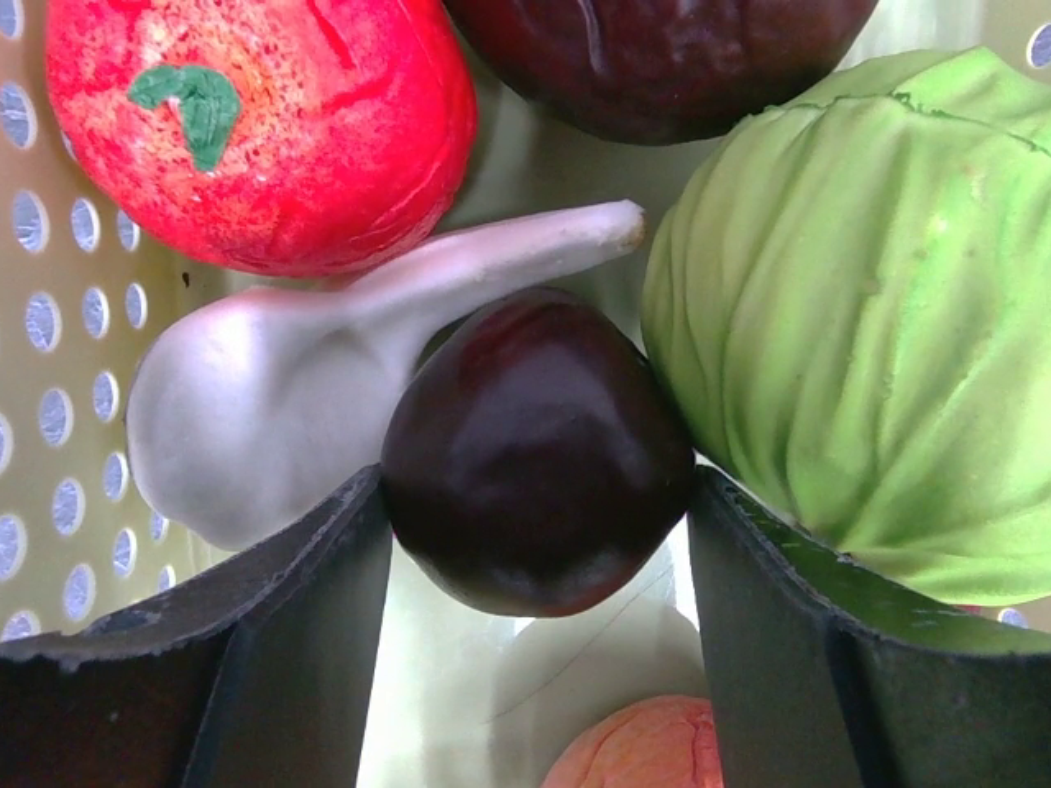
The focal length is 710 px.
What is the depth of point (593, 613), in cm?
18.8
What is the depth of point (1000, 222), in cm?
8.7
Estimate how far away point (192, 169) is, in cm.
9.8
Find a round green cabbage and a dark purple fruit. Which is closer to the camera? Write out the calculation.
Round green cabbage: at (940, 286), depth ≈ 8.7 cm
Dark purple fruit: at (539, 458), depth ≈ 12.0 cm
Comparison: 8.7 < 12.0
Closer: round green cabbage
